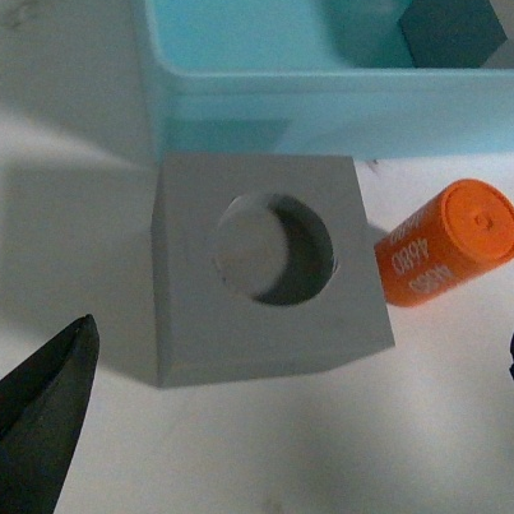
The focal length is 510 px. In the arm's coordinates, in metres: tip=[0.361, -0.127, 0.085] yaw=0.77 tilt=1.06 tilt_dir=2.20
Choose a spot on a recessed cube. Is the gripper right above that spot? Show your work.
Recessed cube: pixel (499, 4)
Going straight down, the gripper lands at: (174, 428)
Error right in the picture ~ 0.173 m
Error up in the picture ~ 0.245 m
Picture right, in the arm's axes = (cos(yaw), sin(yaw)) = (cos(0.77), sin(0.77)) = (0.718, 0.696)
Picture up, in the arm's axes = (-sin(yaw), cos(yaw)) = (-0.696, 0.718)
Move = error right * picture right + error up * picture up = 0.173 * (0.718, 0.696) + 0.245 * (-0.696, 0.718) = (-0.046, 0.296) m
Goal = tip + move = (0.361, -0.127) + (-0.046, 0.296) = (0.315, 0.169) m
Length of the move = sqrt((-0.046)**2 + 0.296**2) = 0.300 m
Lined up (within 0.02 m)? 0.300 >= 0.02, so no
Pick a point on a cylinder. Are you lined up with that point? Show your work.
Cylinder: pixel (466, 232)
Going straight down, the gripper lands at: (174, 428)
Error right in the picture ~ 0.118 m
Error up in the picture ~ 0.080 m
Picture right, in the arm's axes = (cos(yaw), sin(yaw)) = (cos(0.77), sin(0.77)) = (0.718, 0.696)
Picture up, in the arm's axes = (-sin(yaw), cos(yaw)) = (-0.696, 0.718)
Move = error right * picture right + error up * picture up = 0.118 * (0.718, 0.696) + 0.080 * (-0.696, 0.718) = (0.029, 0.140) m
Goal = tip + move = (0.361, -0.127) + (0.029, 0.140) = (0.390, 0.013) m
Length of the move = sqrt(0.029**2 + 0.140**2) = 0.143 m
Lined up (within 0.02 m)? 0.143 >= 0.02, so no
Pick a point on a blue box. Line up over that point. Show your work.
Blue box: pixel (269, 4)
Going straight down, the gripper lands at: (174, 428)
Error right in the picture ~ 0.045 m
Error up in the picture ~ 0.295 m
Picture right, in the arm's axes = (cos(yaw), sin(yaw)) = (cos(0.77), sin(0.77)) = (0.718, 0.696)
Picture up, in the arm's axes = (-sin(yaw), cos(yaw)) = (-0.696, 0.718)
Move = error right * picture right + error up * picture up = 0.045 * (0.718, 0.696) + 0.295 * (-0.696, 0.718) = (-0.173, 0.243) m
Goal = tip + move = (0.361, -0.127) + (-0.173, 0.243) = (0.188, 0.116) m
Length of the move = sqrt((-0.173)**2 + 0.243**2) = 0.298 m
Lined up to begin with (within 0.02 m)? 0.298 >= 0.02, so no
